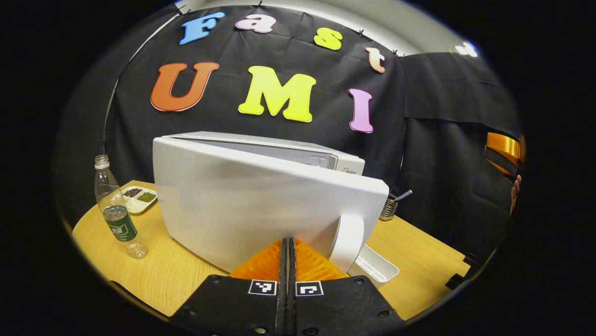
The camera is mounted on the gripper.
**Question:** Camera-to-curved handle at 348,240 range in centimeters?
**Answer:** 11.1

**Question:** Camera-to-point 291,59 range in centimeters?
**Answer:** 62.9

**Question:** Camera-to-point 416,172 range in centimeters?
**Answer:** 85.1

**Question:** Camera-to-point 271,108 range in centimeters?
**Answer:** 65.7

**Question:** Camera-to-point 192,130 range in centimeters?
**Answer:** 53.8

